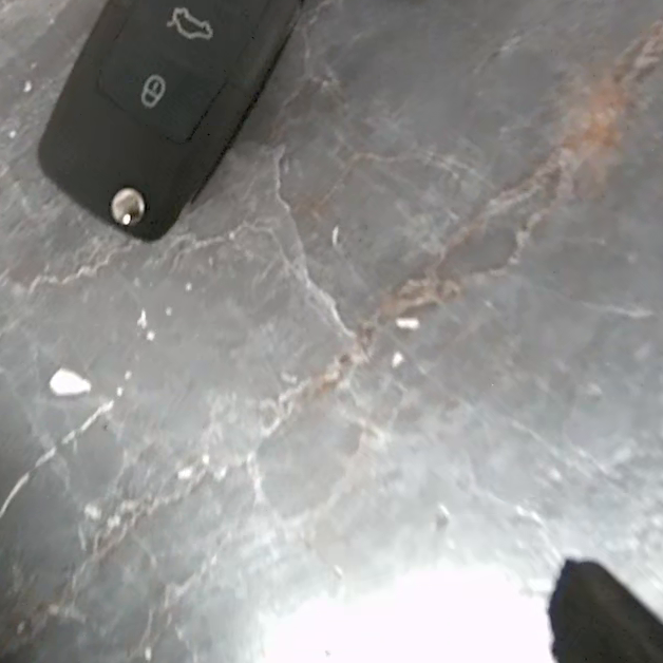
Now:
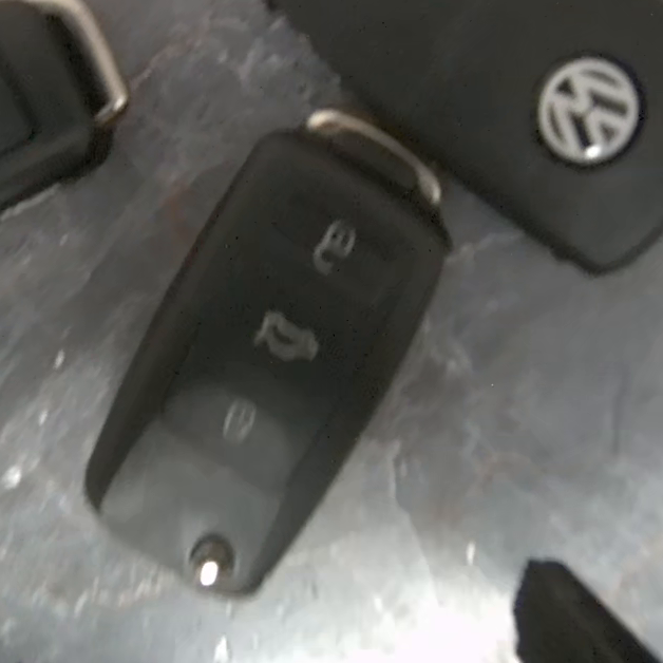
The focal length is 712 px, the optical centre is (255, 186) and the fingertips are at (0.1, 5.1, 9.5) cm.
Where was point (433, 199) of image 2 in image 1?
out of view
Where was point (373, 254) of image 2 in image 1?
out of view
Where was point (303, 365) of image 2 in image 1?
[202, 43]
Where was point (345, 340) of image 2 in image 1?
[234, 26]
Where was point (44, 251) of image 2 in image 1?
[21, 1]
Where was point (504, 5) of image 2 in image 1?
out of view
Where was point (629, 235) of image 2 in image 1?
out of view
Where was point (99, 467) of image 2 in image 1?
[48, 135]
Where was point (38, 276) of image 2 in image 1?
[14, 20]
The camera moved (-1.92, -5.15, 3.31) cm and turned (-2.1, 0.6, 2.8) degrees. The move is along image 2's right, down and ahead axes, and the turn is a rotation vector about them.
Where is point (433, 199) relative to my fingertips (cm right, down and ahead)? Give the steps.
Match in image 1: out of view, so can't triangulate
Depth by eye ~ 10.1 cm
Right of the camera = (x - centre x) * depth / focal length = (433 - 255) * 10.1 / 712 = 2.5 cm
Down from the camera = (y - centre y) * depth / focal length = (199 - 186) * 10.1 / 712 = 0.2 cm
From the fingertips = (right, down, depth) - fingertips = (2.5, 0.2, 10.1) - (0.1, 5.1, 9.5) = (2.4, -4.9, 0.6) cm
Between the fingers? no
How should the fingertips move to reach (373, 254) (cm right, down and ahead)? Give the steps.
Match in image 1: out of view, so can't triangulate
Depth by eye ~ 9.7 cm
Right of the camera = (x - centre x) * depth / focal length = (373 - 255) * 9.7 / 712 = 1.6 cm
Down from the camera = (y - centre y) * depth / focal length = (254 - 186) * 9.7 / 712 = 0.9 cm
From the fingertips = (right, down, depth) - fingertips = (1.6, 0.9, 9.7) - (0.1, 5.1, 9.5) = (1.5, -4.2, 0.2) cm
Between the fingers? no
